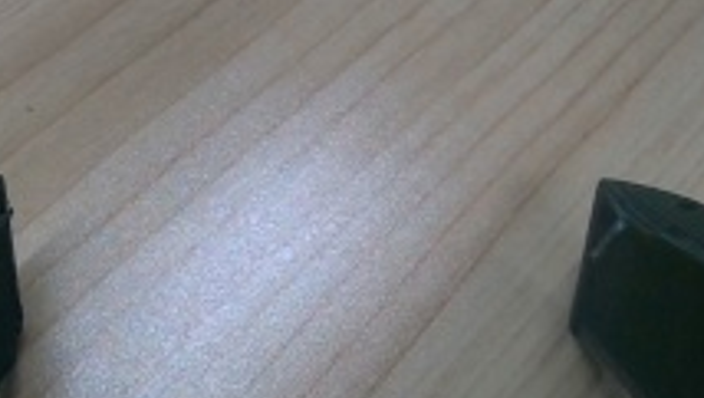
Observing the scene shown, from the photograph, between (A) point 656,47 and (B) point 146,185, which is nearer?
(B) point 146,185

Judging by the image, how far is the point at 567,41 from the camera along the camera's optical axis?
133 millimetres

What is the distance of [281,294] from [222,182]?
0.02 metres

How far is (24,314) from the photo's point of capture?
97 millimetres

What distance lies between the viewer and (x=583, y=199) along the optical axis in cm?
11.9

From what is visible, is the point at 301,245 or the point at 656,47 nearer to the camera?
the point at 301,245

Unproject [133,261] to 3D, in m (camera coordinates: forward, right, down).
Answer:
(0.103, -0.033, 0.009)

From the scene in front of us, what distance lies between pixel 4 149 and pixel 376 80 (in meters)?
0.06

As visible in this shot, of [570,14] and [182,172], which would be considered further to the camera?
[570,14]

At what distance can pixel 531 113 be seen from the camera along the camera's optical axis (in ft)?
0.41

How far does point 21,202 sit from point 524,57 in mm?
88

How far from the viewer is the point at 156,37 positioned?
12.2cm

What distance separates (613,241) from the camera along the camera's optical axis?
7.1cm

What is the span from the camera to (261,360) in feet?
0.33

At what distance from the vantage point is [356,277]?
0.352 feet

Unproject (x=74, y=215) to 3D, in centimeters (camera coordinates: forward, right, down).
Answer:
(10.5, -4.3, 0.2)

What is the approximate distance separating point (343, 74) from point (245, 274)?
0.132 feet

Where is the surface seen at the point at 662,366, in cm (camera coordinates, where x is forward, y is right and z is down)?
(6.5, 2.6, 1.4)

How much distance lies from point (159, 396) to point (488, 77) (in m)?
0.08

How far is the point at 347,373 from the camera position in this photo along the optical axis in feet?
0.33
